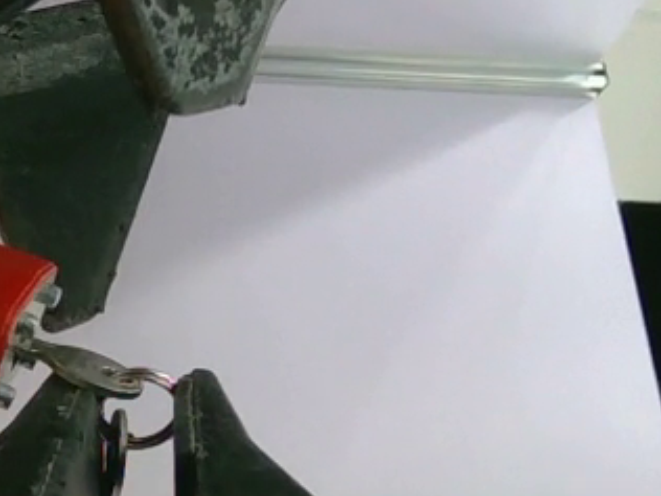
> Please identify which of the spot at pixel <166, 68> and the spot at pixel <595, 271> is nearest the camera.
spot at pixel <166, 68>
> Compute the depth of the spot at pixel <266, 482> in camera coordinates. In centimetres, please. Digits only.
9.2
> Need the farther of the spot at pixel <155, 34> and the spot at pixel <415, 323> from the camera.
spot at pixel <415, 323>
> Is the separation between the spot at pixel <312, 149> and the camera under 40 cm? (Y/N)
N
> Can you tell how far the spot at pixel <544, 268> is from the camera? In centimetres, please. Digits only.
101.3
